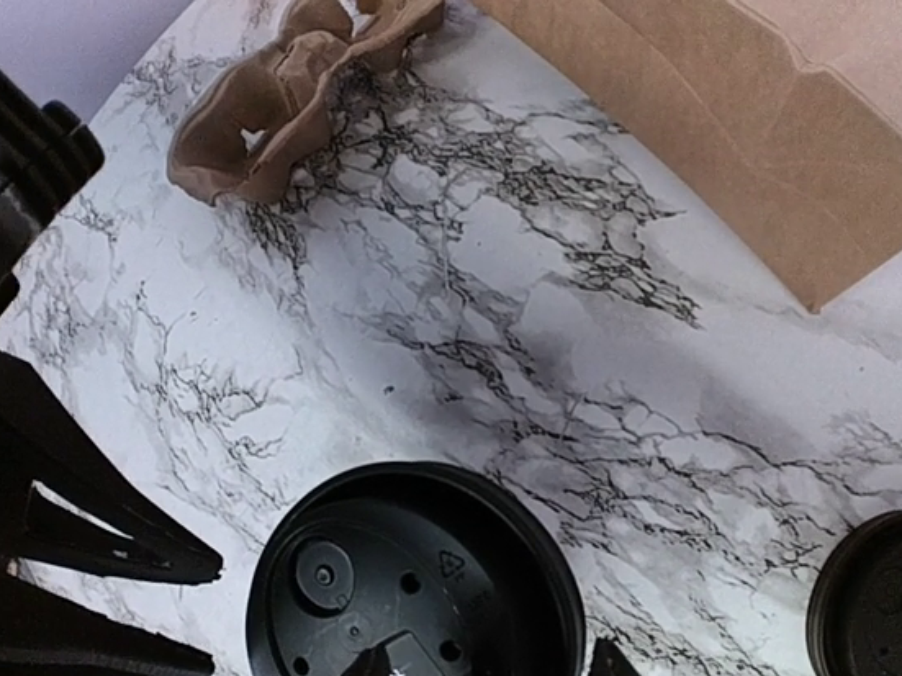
If this photo were flipped top to bottom, would the marble seen at (487, 287) appear to the left or right of the black lid seen at (901, 609)? -> Left
To crop this photo so the black lid seen at (901, 609) stays in but the marble seen at (487, 287) is cut off, which side should I trim from, right or left? -> Left
